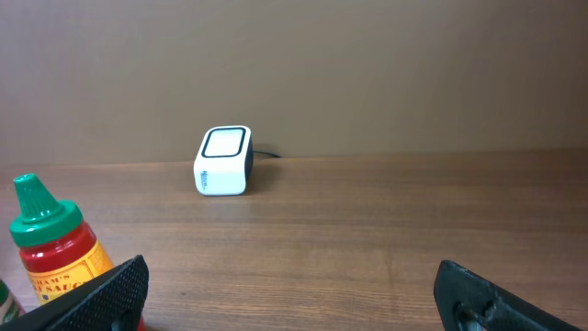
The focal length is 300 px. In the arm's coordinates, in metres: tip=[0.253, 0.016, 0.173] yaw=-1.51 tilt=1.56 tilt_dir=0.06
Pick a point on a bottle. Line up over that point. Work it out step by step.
Bottle: pixel (64, 256)
Where the gripper would land: below the image
Offset right in the image ≈ -0.162 m
Offset up in the image ≈ 0.084 m
Image right, in the arm's axes = (cos(yaw), sin(yaw)) = (cos(-1.51), sin(-1.51)) = (0.061, -0.998)
Image up, in the arm's axes = (-sin(yaw), cos(yaw)) = (0.998, 0.061)
Move = offset right × image right + offset up × image up = -0.162 × (0.061, -0.998) + 0.084 × (0.998, 0.061) = (0.074, 0.167) m
Goal = tip + move = (0.253, 0.016) + (0.074, 0.167) = (0.327, 0.183) m
Length of the move = √(0.074² + 0.167²) = 0.183 m
Lined up to begin with (within 0.02 m)? 0.183 ≥ 0.02, so no
